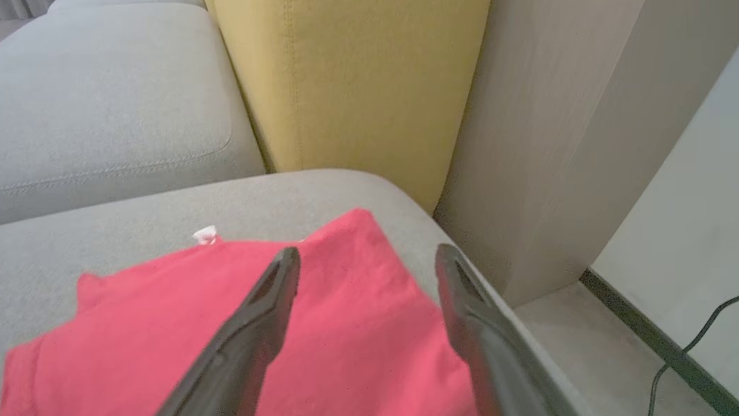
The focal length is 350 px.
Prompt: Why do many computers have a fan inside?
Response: The fan moves air across hot parts to keep them from overheating.

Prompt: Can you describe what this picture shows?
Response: Two dark gripper fingers reach over a pinkish-red cloth lying on a grey sofa with a yellow upholstered section, beside a pale panel and a white wall.

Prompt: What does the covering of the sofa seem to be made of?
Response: Woven fabric

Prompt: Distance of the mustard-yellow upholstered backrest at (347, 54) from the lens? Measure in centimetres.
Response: 42.6

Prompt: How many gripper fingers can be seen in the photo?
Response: Two

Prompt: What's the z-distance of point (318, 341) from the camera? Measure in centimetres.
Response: 16.3

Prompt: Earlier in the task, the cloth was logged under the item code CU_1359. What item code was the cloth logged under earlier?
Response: CU_1359

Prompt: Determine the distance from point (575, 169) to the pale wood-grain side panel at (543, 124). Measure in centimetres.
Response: 7.4

